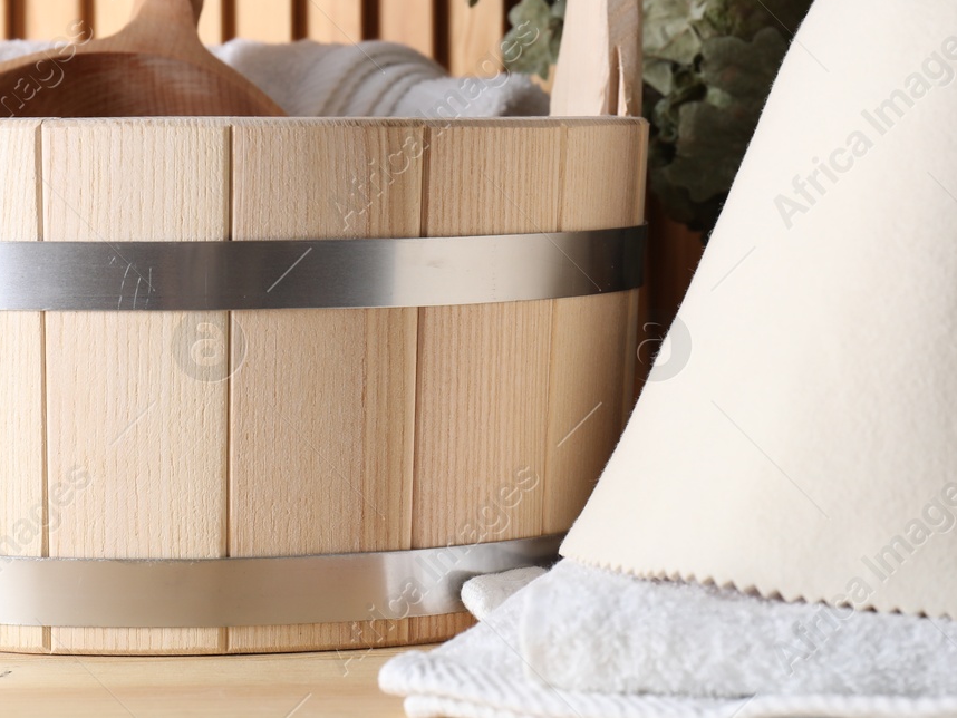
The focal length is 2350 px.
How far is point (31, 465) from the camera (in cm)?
64.6
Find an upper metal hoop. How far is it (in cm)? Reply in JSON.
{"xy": [201, 269], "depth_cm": 64.0}
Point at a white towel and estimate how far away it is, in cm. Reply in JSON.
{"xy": [260, 62], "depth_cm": 85.5}
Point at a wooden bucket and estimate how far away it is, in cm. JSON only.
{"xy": [179, 360], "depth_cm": 64.0}
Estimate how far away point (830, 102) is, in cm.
65.6
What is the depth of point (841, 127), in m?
0.646
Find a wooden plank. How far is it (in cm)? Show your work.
Position in the image: (138, 361)
Edges: (132, 119), (143, 651)
Size in pixels = √((143 - 132)² + (651 - 119)²) = 532 px
Physical size ≈ 14.5 cm
Depth = focal length · physical size / size in pixels = 2350 · 14.5 / 532 = 64.1 cm
